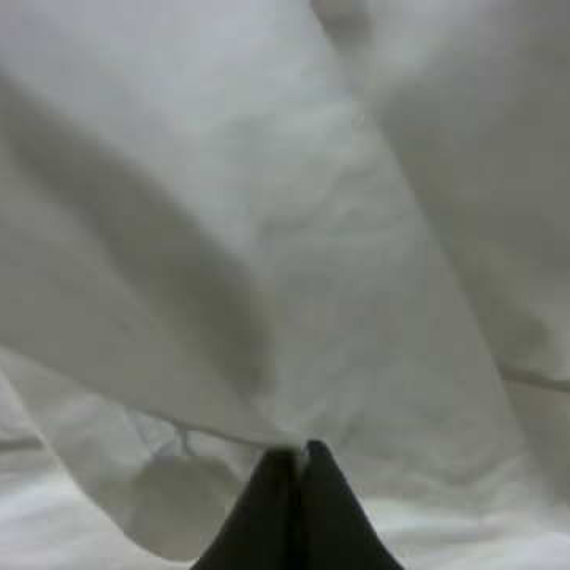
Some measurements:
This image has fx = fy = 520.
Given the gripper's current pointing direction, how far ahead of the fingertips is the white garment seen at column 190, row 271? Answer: Roughly 1.6 centimetres ahead of the tips.
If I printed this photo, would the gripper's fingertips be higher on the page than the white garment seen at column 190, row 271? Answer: No.
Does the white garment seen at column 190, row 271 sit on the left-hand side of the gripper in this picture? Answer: Yes
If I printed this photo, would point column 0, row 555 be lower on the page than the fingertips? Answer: Yes.
